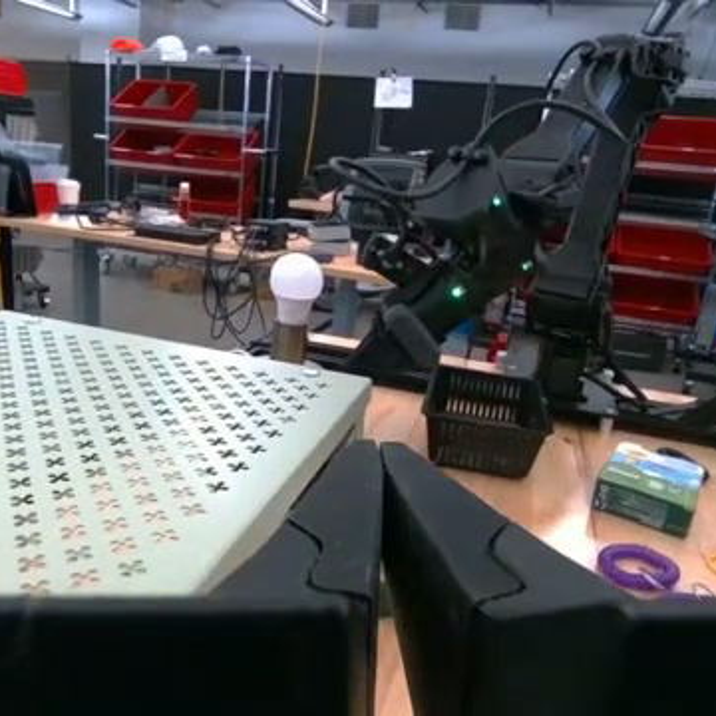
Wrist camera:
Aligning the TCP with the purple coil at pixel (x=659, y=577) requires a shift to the right.
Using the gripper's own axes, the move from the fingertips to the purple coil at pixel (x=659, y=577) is 8.8 inches to the right, 9.2 inches down and 10.6 inches forward.
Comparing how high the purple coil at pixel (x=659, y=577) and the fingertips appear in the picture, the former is lower.
